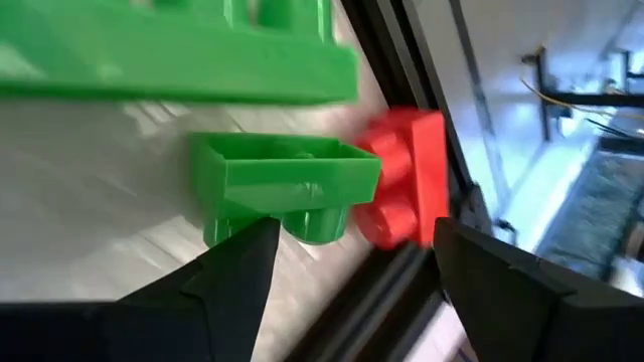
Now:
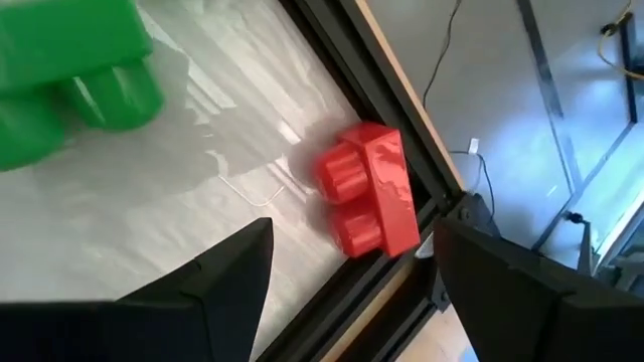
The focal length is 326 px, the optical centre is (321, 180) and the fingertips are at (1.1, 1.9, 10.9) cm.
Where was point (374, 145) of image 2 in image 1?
[419, 125]
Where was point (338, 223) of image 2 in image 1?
[376, 211]
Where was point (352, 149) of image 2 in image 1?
[391, 132]
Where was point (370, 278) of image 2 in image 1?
[395, 271]
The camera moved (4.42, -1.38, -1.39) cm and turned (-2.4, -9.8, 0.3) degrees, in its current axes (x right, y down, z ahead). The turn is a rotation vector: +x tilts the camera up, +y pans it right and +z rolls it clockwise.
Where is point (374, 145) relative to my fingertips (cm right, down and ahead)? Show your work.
Same point in image 1: (419, 125)
Lens distortion: small
Corrected for the turn = (419, 125) rotated by (2.4, 9.8, -0.3) degrees = (485, 106)
Parallax in x = 485 - 374 = 111 px
Pixels from centre = 485 - 321 = 164 px
Depth = (focal length * move right - pixels from centre * move ahead) / parallax = (326 * 4.42 - 164 * (-1.39)) / 111 = (1440.92 - (-227.96)) / 111 = 1668.88 / 111 = 15.0 cm
Right of the camera = (x - centre x) * depth / focal length = (374 - 321) * 15.0 / 326 = 2.4 cm
Down from the camera = (y - centre y) * depth / focal length = (145 - 180) * 15.0 / 326 = -1.6 cm
Offset = (right, down, depth) - fingertips = (2.4, -1.6, 15.0) - (1.1, 1.9, 10.9) = (1.3, -3.5, 4.1) cm
Would closing now pinch that exact spot? no
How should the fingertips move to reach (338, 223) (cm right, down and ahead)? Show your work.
Same point in image 1: (376, 211)
Lens distortion: small
Corrected for the turn = (376, 211) rotated by (2.4, 9.8, -0.3) degrees = (436, 198)
Parallax in x = 436 - 338 = 98 px
Pixels from centre = 436 - 321 = 115 px
Depth = (focal length * move right - pixels from centre * move ahead) / parallax = (326 * 4.42 - 115 * (-1.39)) / 98 = (1440.92 - (-159.85)) / 98 = 1600.77 / 98 = 16.3 cm
Right of the camera = (x - centre x) * depth / focal length = (338 - 321) * 16.3 / 326 = 0.9 cm
Down from the camera = (y - centre y) * depth / focal length = (223 - 180) * 16.3 / 326 = 2.1 cm
Offset = (right, down, depth) - fingertips = (0.9, 2.1, 16.3) - (1.1, 1.9, 10.9) = (-0.2, 0.2, 5.4) cm
Would closing now pinch that exact spot? no
